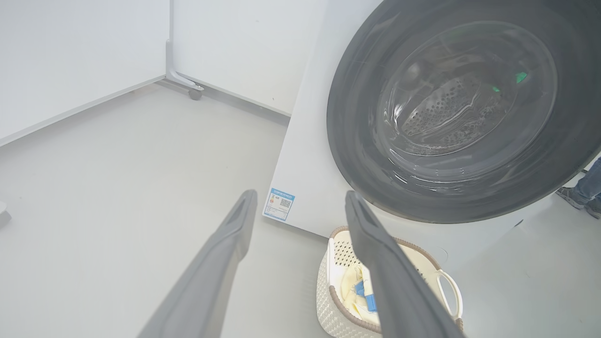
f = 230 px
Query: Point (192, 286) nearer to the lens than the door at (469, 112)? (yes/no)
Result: Yes.
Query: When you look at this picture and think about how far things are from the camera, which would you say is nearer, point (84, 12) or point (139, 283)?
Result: Point (139, 283).
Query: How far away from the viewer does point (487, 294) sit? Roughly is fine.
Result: 69 cm.
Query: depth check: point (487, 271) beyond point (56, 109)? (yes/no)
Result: Yes.
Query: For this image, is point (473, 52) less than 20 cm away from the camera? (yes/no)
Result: No.
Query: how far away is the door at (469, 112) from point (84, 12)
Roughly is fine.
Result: 100 cm.
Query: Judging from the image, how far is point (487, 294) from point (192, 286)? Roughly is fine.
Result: 96 cm.
